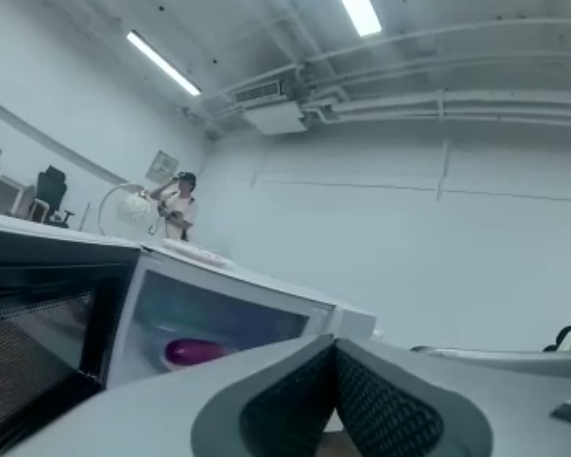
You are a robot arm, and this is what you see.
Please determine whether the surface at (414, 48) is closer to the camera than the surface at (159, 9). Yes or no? yes
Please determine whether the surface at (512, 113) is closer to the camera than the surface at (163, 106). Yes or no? yes
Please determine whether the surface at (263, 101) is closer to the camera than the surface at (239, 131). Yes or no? yes
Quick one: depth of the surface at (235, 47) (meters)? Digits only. 2.84
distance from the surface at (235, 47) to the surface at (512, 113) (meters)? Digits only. 3.25
